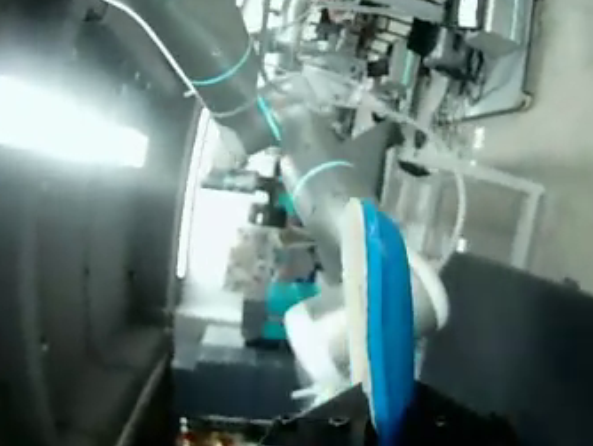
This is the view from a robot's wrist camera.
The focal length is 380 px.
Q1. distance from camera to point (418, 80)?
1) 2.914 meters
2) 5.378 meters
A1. 1

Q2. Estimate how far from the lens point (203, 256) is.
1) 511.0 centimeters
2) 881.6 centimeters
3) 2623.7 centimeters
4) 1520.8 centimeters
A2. 1

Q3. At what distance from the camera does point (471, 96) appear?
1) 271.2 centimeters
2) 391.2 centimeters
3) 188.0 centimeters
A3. 3

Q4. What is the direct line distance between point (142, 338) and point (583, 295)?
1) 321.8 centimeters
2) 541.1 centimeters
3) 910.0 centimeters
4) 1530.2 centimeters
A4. 2

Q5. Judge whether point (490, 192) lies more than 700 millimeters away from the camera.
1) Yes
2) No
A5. 1

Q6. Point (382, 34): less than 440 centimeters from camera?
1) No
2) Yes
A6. 2

